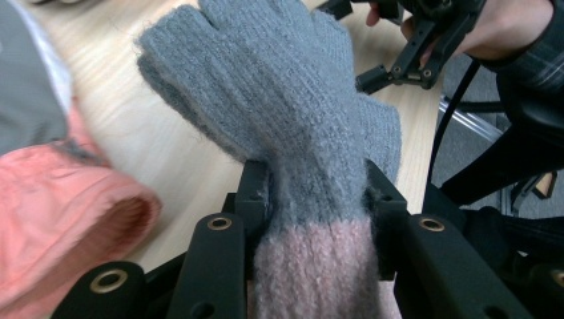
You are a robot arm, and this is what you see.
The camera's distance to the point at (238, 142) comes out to 93 millimetres.
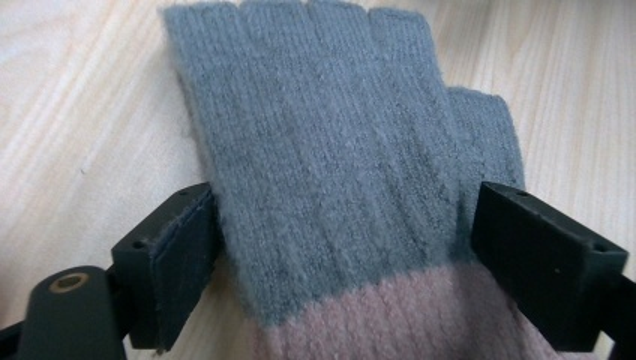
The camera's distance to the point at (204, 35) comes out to 94 millimetres.
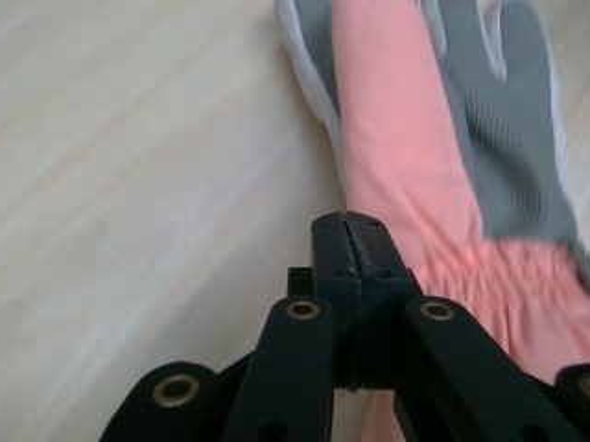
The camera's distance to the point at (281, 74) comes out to 179 millimetres.
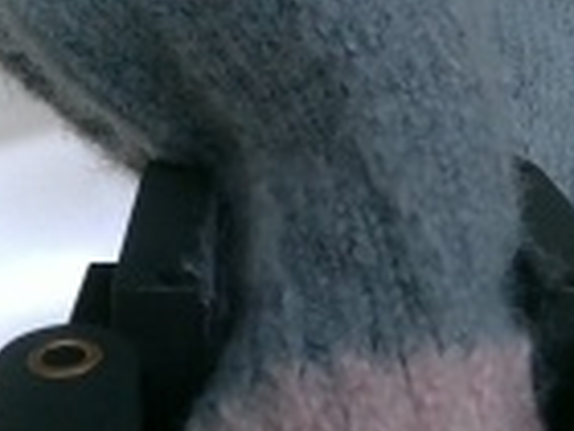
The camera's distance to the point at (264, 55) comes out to 82 millimetres.
